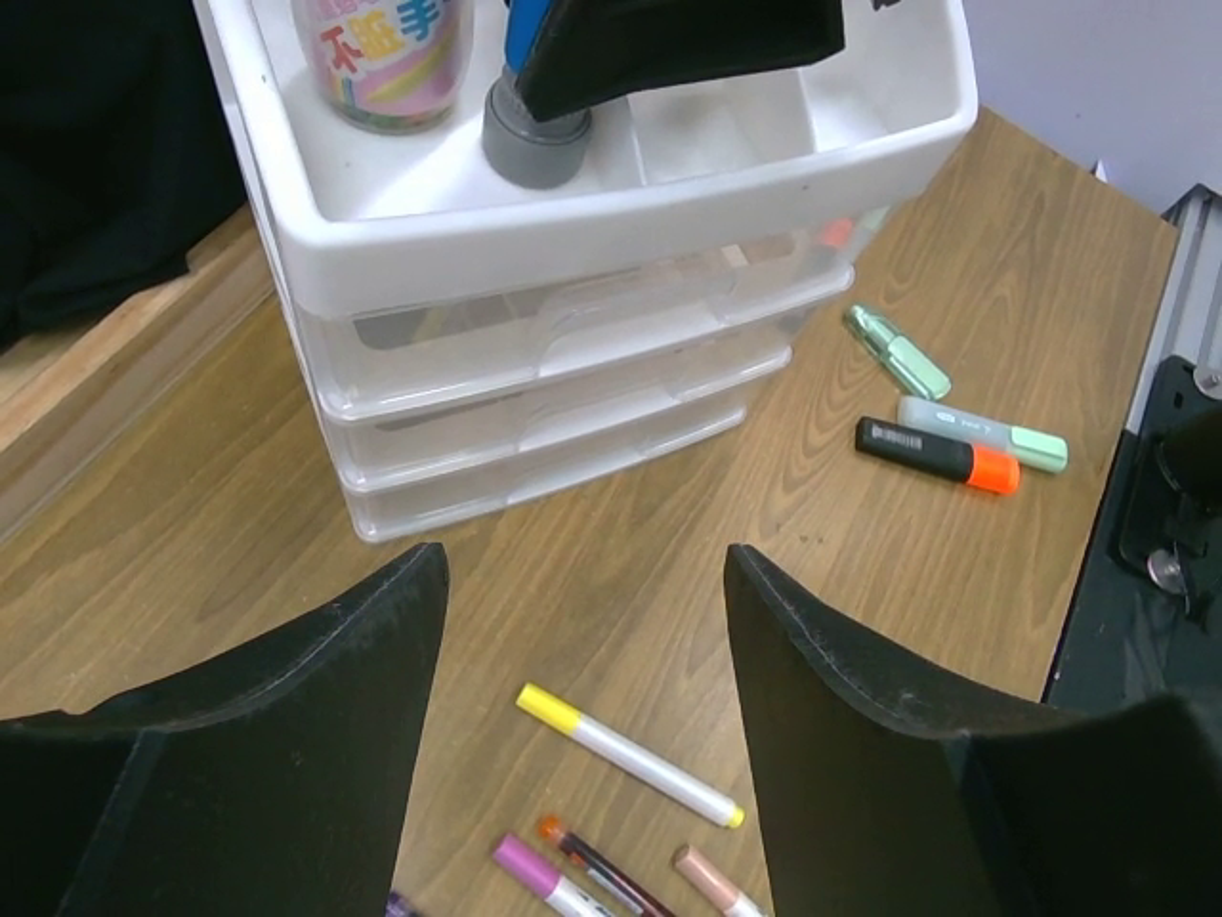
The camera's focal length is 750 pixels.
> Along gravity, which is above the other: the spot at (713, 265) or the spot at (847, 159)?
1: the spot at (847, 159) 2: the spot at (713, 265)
1: the spot at (847, 159)
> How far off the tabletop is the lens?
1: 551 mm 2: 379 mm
2: 379 mm
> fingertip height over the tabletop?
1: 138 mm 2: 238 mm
2: 238 mm
